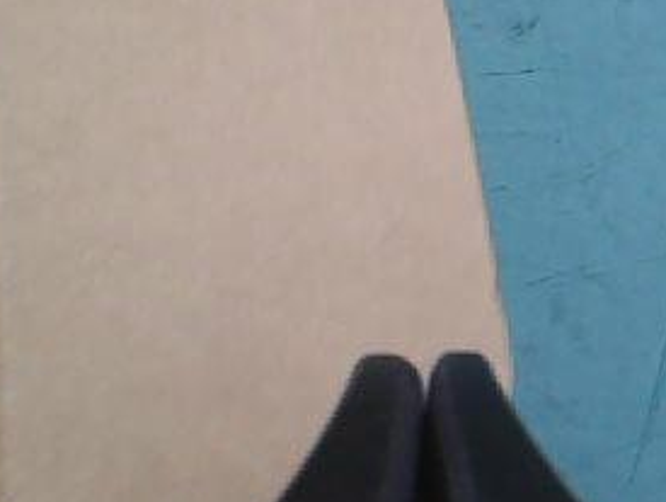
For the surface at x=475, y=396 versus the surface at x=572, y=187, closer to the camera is the surface at x=475, y=396.
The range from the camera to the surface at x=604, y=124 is 249 mm.
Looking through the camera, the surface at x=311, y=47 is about 255 mm away.
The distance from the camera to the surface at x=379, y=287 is 240 mm.
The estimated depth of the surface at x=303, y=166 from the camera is 248 mm.
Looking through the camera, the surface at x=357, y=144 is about 249 mm away.
